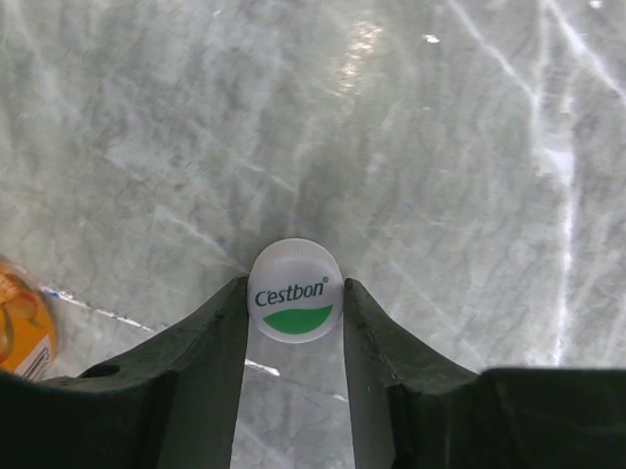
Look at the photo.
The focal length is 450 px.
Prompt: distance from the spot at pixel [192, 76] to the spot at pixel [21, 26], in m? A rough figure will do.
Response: Taking depth into account, the spot at pixel [192, 76] and the spot at pixel [21, 26] are 0.05 metres apart.

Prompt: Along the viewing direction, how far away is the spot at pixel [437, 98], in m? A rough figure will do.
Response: The estimated depth of the spot at pixel [437, 98] from the camera is 0.14 metres.

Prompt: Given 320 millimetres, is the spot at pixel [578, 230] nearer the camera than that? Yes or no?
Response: Yes.

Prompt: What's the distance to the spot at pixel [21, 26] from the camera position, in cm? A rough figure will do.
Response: The distance from the camera to the spot at pixel [21, 26] is 12 centimetres.

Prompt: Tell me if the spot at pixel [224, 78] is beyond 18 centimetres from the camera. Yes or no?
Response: No.

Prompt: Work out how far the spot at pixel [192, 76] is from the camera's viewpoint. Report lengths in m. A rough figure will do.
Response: From the lens, the spot at pixel [192, 76] is about 0.13 metres away.

